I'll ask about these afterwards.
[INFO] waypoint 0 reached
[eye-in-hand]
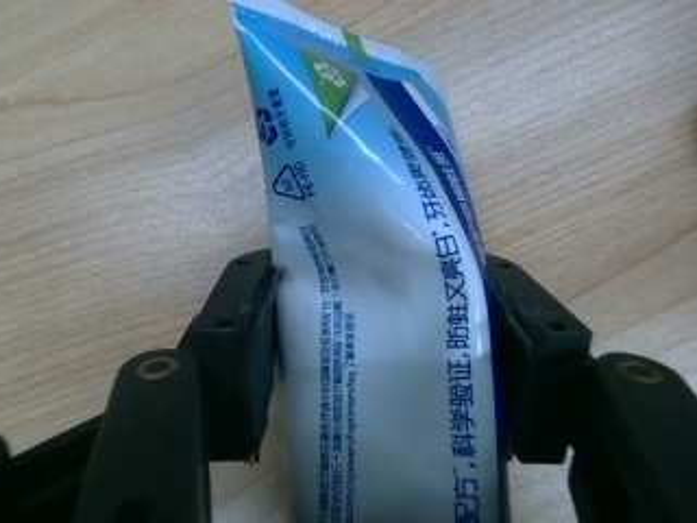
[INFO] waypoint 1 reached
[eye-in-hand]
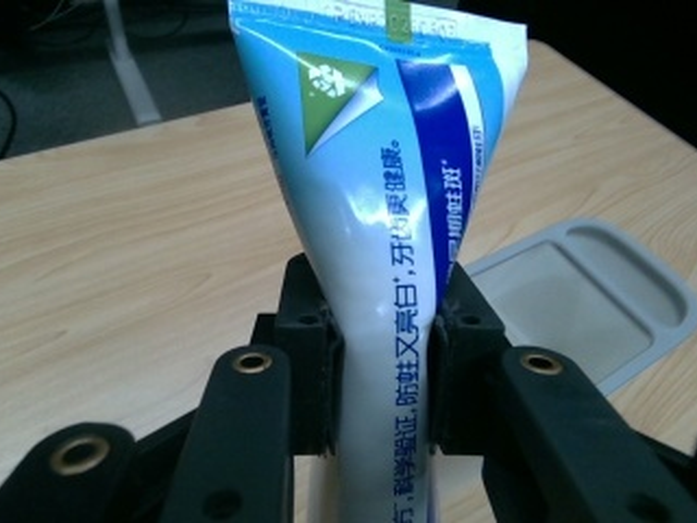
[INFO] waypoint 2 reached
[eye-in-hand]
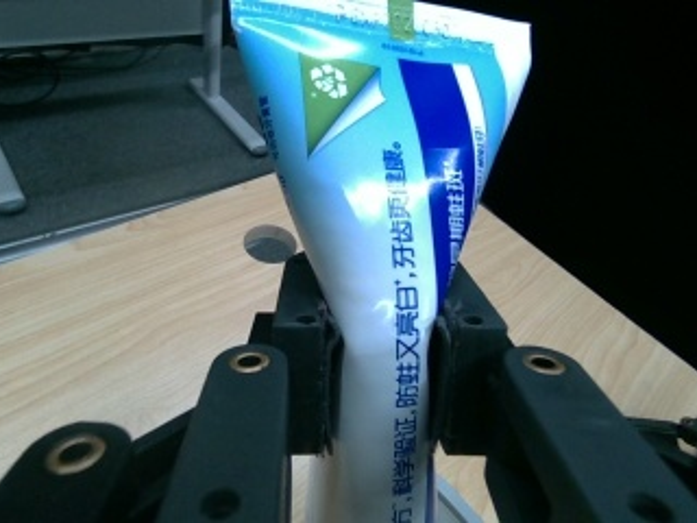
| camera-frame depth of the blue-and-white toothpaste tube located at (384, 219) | 8.1 cm |
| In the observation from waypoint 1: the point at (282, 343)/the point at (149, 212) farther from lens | The point at (149, 212) |
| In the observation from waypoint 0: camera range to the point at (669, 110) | 11.6 cm |
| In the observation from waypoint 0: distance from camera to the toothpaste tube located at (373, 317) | 7.3 cm |
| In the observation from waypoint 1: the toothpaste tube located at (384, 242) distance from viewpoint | 8.2 cm |
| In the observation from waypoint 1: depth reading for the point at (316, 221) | 8.3 cm |
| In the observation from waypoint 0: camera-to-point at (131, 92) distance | 12.3 cm |
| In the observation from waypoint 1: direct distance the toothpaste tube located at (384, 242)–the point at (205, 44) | 181.8 cm |
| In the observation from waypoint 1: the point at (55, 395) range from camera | 26.6 cm |
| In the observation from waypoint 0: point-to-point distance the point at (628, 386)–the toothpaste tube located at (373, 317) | 3.6 cm |
